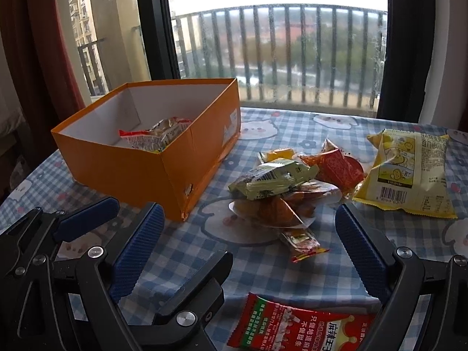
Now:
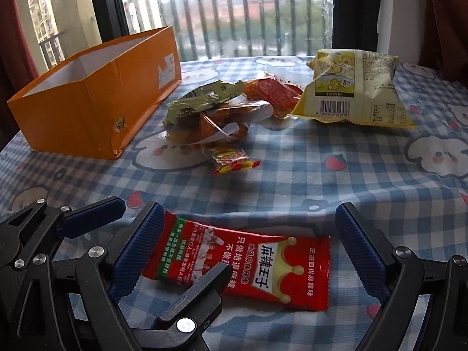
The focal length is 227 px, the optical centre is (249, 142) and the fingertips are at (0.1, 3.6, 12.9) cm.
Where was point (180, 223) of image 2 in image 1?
[262, 303]
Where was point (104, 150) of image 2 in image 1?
[171, 213]
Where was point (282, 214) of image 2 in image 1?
[347, 298]
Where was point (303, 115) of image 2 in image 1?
[365, 199]
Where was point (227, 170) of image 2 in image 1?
[303, 257]
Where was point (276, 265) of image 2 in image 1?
[338, 337]
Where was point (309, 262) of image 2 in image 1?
[361, 333]
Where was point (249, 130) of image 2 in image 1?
[316, 209]
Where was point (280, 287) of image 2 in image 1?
out of view
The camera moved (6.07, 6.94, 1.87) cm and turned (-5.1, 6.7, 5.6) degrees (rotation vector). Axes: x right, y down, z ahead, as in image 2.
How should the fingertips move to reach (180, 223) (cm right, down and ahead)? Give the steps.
Same point in image 1: (262, 303)
Lens distortion: too large to triangulate
Estimated depth ~ 16.8 cm
Right of the camera ~ -5.6 cm
Down from the camera ~ 6.5 cm
From the fingertips = (right, down, depth) - fingertips = (-5.6, 6.5, 16.8) - (0.1, 3.6, 12.9) = (-5.7, 2.9, 3.9) cm
Is that point where the fingertips would close? no
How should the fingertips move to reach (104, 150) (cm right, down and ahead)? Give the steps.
Same point in image 1: (171, 213)
Lens distortion: too large to triangulate
Estimated depth ~ 24.7 cm
Right of the camera ~ -18.6 cm
Down from the camera ~ 1.0 cm
From the fingertips = (right, down, depth) - fingertips = (-18.6, 1.0, 24.7) - (0.1, 3.6, 12.9) = (-18.7, -2.6, 11.8) cm
Is that point where the fingertips would close? no
